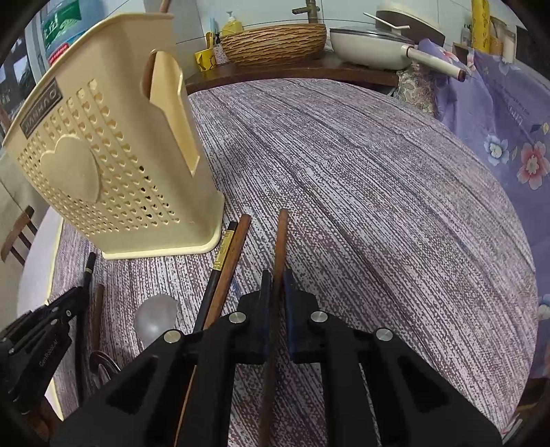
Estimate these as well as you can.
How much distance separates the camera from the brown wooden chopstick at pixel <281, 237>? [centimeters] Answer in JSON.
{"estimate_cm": 14.7}
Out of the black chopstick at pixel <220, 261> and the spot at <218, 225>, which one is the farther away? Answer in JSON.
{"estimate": "spot at <218, 225>"}
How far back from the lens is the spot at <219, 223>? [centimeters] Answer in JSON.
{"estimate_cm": 15.8}
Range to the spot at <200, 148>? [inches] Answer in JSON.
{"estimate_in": 5.3}
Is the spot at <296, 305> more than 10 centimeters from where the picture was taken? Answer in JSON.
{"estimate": false}
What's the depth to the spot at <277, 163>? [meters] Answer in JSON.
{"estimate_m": 0.203}
